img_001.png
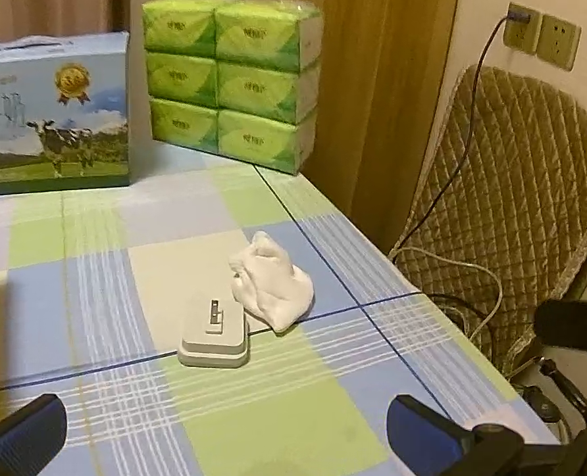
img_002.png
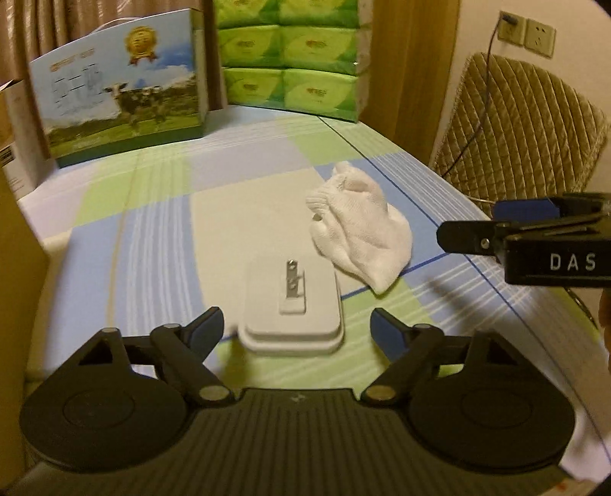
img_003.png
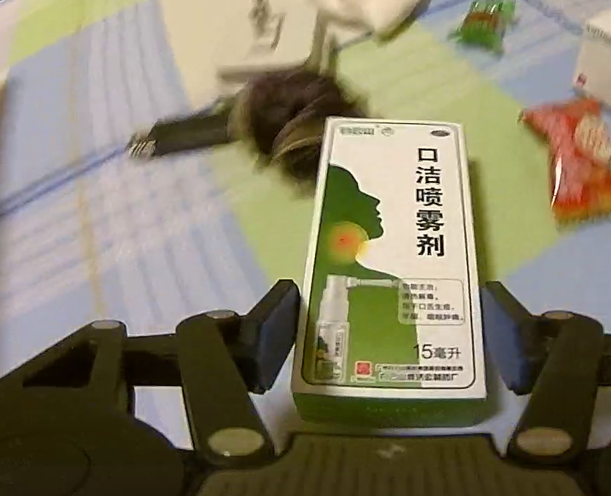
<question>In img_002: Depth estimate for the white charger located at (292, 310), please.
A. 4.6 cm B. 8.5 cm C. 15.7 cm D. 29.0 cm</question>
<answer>C</answer>
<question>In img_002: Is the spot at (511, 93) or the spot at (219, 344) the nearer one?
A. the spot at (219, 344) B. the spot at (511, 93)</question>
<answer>A</answer>
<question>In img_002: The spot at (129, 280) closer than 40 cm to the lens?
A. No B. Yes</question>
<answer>B</answer>
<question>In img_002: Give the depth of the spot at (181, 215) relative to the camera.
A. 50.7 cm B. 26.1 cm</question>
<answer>B</answer>
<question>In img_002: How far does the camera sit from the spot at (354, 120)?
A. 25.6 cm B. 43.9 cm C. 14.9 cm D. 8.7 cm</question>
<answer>B</answer>
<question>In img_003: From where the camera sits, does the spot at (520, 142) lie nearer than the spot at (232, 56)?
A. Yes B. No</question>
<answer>A</answer>
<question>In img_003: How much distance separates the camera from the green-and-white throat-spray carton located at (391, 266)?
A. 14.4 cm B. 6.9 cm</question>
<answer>A</answer>
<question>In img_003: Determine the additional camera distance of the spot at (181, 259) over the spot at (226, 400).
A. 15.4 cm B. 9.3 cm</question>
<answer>A</answer>
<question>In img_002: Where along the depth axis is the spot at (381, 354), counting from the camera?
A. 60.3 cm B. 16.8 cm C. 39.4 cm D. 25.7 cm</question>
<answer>B</answer>
